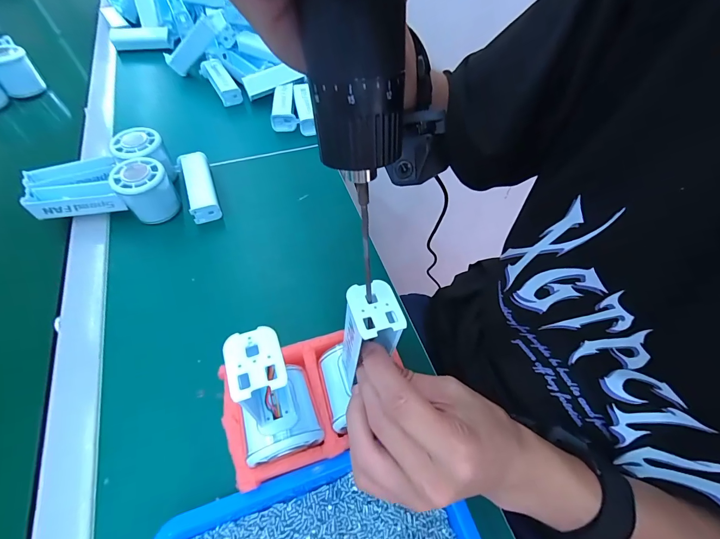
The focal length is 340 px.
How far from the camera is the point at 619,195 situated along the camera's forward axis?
207mm

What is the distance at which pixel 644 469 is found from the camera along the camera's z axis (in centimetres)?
25.7

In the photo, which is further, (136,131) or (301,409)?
(136,131)

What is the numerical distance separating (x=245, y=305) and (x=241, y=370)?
1.009ft

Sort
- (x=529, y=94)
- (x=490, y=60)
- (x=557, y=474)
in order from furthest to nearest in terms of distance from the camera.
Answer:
(x=490, y=60) → (x=529, y=94) → (x=557, y=474)

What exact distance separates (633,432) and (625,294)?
0.381ft

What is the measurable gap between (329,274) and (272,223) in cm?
10.6

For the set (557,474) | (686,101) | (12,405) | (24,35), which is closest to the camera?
(686,101)

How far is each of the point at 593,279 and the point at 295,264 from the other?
339 millimetres

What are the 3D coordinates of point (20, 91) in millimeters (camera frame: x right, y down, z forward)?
(-575, -302, 574)

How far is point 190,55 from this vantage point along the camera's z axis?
1.964 feet

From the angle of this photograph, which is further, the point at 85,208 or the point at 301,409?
the point at 85,208

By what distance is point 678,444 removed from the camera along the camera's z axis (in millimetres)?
235

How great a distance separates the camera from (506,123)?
9.85 inches

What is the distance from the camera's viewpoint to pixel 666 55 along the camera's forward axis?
0.562 feet

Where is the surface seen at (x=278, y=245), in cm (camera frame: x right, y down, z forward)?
(-11.1, -3.3, 46.2)

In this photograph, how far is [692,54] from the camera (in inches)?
6.45

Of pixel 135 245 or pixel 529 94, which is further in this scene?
pixel 135 245

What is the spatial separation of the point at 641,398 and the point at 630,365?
31 mm

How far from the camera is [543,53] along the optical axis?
8.74 inches

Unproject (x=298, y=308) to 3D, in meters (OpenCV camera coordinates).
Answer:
(-0.083, 0.053, 0.457)

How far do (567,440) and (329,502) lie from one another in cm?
18.8

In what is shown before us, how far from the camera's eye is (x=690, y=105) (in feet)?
0.556
